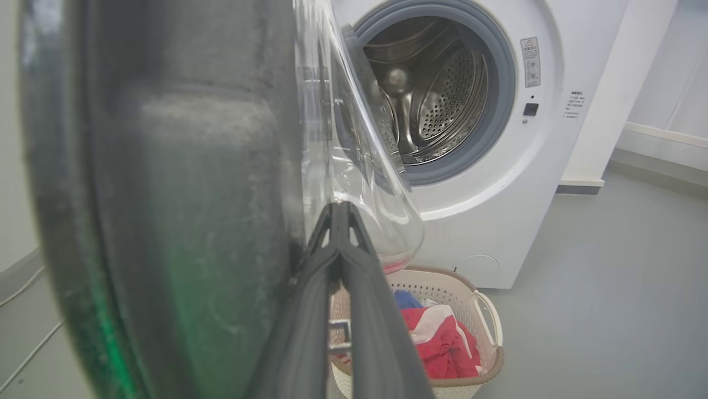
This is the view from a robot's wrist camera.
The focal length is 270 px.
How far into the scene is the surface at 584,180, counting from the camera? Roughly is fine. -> 1174 millimetres
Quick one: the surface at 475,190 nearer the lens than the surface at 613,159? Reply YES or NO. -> YES
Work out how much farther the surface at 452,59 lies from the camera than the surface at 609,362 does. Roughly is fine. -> 237 millimetres
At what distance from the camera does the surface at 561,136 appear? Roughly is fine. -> 495 millimetres
